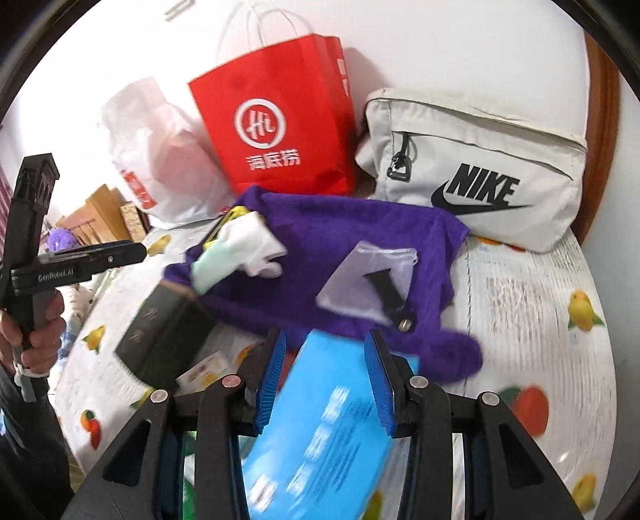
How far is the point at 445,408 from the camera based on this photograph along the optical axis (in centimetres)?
6.0

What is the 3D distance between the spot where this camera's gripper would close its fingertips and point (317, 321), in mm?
122

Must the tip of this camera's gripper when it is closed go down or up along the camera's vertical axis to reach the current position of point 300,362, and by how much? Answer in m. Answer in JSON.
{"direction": "down", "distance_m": 0.030}

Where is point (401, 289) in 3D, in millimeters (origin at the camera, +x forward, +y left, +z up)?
(255, -82, -18)

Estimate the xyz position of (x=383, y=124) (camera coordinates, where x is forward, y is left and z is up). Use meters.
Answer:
(0.279, -0.078, 0.196)

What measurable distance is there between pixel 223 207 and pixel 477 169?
0.45 metres

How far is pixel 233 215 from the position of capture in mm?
373

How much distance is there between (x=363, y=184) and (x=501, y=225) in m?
0.24

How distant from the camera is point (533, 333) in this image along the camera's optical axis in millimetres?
189

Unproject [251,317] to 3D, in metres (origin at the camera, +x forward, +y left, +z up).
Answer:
(0.236, 0.074, -0.045)

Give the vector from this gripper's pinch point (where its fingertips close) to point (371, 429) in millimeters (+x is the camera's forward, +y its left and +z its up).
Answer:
(0, -27, -62)

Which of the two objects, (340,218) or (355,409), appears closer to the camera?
(355,409)

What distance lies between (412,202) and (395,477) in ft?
1.03

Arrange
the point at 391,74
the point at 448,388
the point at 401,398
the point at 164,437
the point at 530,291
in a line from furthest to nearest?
the point at 391,74
the point at 530,291
the point at 448,388
the point at 401,398
the point at 164,437

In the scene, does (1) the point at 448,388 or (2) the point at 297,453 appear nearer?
(2) the point at 297,453

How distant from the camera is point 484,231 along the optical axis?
0.27 metres

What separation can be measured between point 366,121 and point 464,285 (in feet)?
0.88

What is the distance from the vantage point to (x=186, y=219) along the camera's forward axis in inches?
16.90

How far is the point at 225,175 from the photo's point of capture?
44.3 cm

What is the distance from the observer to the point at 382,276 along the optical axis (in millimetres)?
273

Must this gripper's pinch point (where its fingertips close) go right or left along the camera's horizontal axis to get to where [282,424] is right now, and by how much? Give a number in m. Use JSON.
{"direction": "left", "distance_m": 0.030}

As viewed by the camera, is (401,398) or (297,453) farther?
(297,453)

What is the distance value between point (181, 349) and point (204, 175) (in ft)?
1.08

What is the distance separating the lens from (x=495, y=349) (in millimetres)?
193

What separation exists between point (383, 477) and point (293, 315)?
0.19 meters

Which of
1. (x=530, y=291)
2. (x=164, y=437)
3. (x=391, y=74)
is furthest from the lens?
(x=391, y=74)

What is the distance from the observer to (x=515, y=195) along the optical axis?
22.4cm
